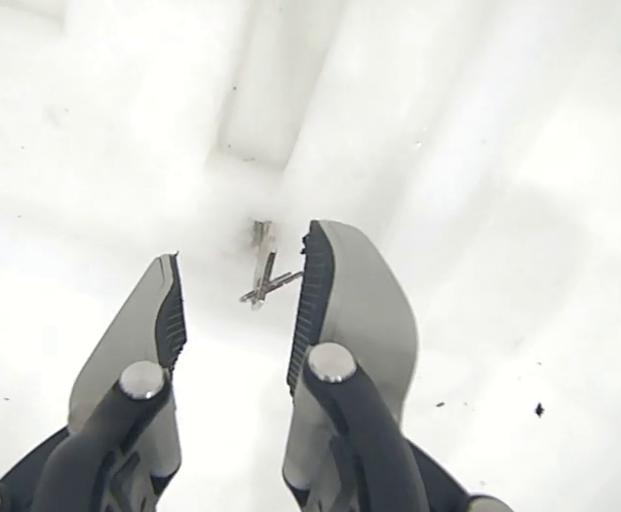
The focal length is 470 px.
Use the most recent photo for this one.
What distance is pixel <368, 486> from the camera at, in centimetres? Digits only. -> 6.8
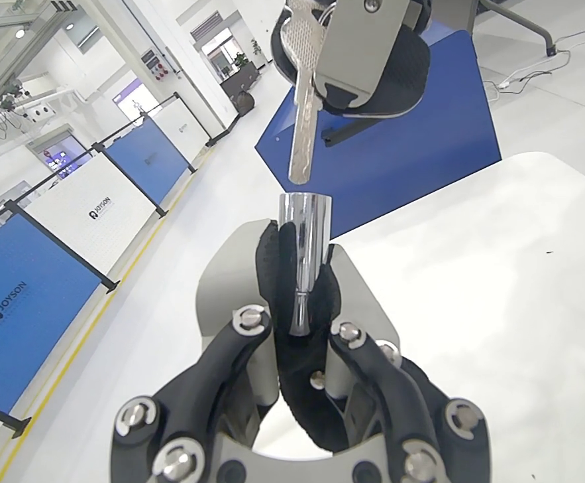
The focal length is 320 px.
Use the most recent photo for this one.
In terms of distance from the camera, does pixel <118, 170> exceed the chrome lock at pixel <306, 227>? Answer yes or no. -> Yes
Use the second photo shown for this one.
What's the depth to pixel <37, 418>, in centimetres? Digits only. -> 216.2
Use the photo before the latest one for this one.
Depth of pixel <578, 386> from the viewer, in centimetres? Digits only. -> 21.2
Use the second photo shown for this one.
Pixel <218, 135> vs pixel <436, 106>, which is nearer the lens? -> pixel <436, 106>
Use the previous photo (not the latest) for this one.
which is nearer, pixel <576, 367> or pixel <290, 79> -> pixel <290, 79>
